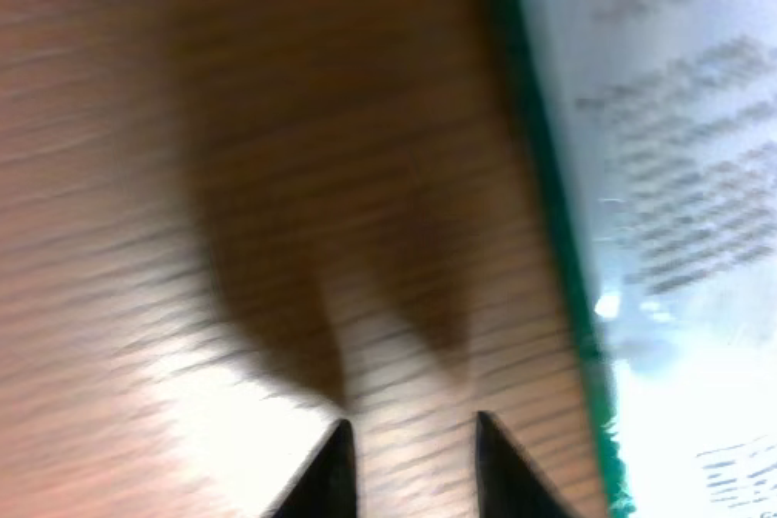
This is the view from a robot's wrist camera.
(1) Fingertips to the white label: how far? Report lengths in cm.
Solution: Close to 8.8 cm.
